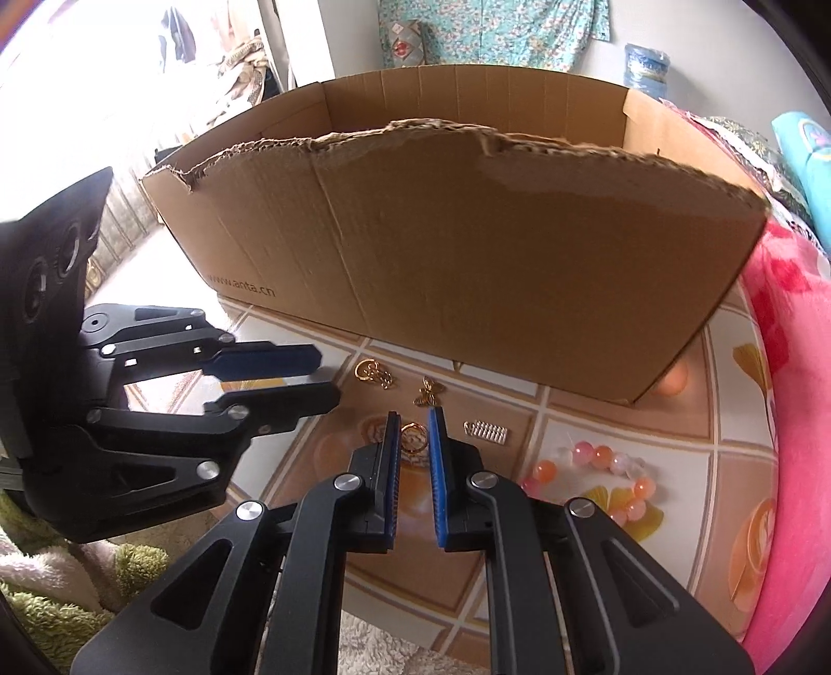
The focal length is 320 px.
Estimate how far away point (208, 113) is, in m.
1.300
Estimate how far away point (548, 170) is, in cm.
6.4
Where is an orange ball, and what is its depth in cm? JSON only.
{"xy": [675, 385], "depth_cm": 12.1}
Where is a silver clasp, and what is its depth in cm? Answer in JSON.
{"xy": [486, 431], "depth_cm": 13.3}
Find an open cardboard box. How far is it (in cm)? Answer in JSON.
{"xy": [468, 250], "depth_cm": 9.6}
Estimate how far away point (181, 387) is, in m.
0.169
